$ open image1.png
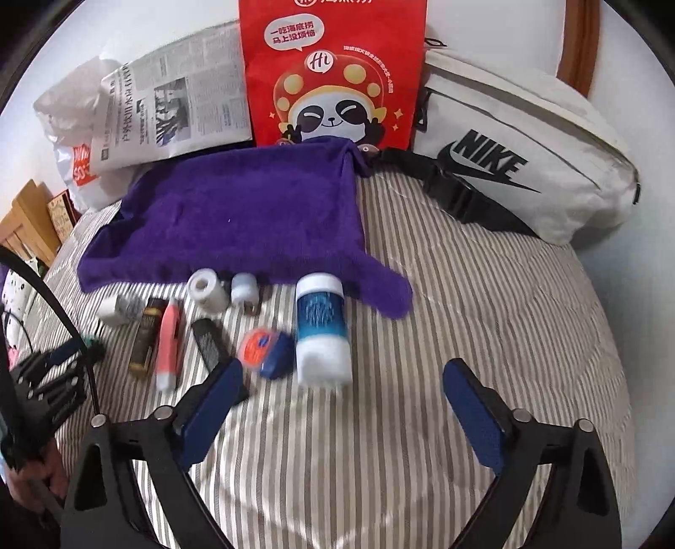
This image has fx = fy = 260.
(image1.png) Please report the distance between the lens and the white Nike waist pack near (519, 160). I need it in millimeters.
223

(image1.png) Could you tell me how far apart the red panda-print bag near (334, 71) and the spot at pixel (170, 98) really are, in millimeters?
243

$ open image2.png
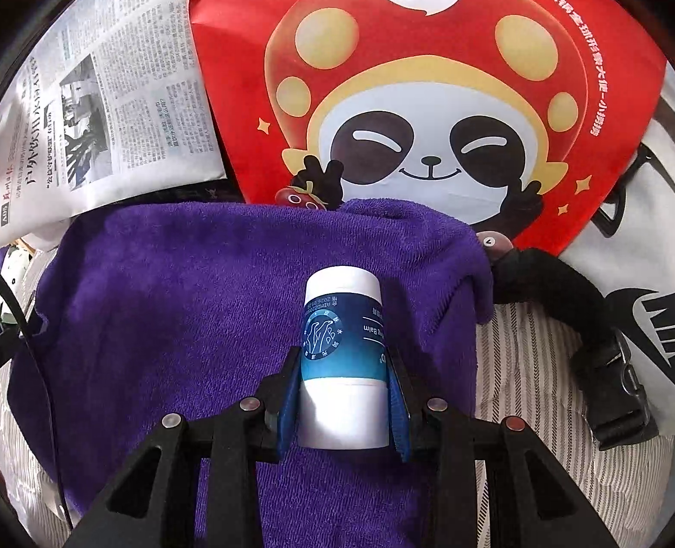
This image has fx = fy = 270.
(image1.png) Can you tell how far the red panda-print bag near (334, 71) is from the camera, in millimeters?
242

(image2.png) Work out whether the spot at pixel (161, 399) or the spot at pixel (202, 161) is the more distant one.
spot at pixel (202, 161)

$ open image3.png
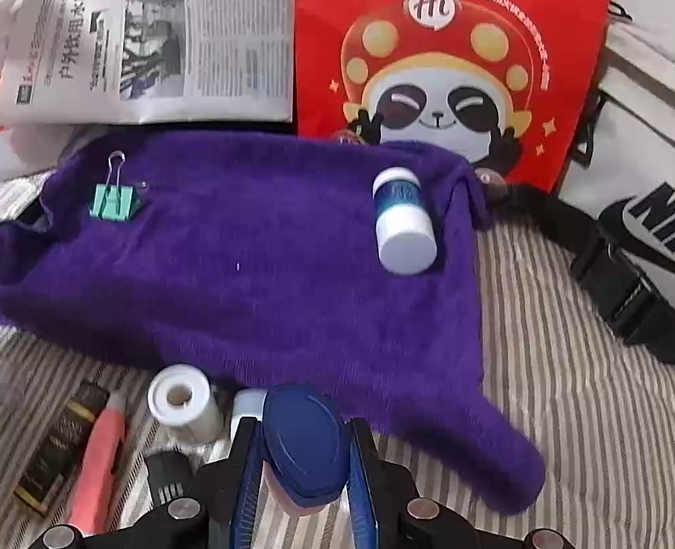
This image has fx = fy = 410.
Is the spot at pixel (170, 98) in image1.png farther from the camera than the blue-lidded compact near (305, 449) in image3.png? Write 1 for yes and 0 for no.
1

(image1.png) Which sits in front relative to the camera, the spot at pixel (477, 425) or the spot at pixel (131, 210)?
spot at pixel (477, 425)

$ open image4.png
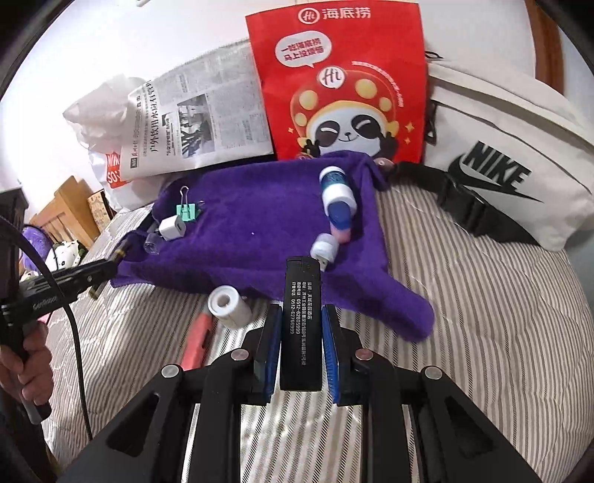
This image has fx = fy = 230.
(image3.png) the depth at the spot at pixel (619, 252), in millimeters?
241

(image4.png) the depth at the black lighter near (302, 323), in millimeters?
114

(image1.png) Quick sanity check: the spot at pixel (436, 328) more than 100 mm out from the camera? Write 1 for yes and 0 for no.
1

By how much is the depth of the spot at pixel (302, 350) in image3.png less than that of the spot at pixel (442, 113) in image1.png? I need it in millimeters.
48

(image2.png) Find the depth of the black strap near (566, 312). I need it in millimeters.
127

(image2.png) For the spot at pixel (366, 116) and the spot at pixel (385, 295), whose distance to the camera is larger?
spot at pixel (385, 295)

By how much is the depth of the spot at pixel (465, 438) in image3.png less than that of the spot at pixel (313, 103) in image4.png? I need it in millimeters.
103

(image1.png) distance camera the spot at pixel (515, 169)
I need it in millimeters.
234

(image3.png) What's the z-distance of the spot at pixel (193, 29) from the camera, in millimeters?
289

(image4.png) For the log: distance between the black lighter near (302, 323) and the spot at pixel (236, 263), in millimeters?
147

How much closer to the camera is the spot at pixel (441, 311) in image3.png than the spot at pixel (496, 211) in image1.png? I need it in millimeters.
37

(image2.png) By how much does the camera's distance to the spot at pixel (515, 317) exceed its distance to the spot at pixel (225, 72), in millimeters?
47

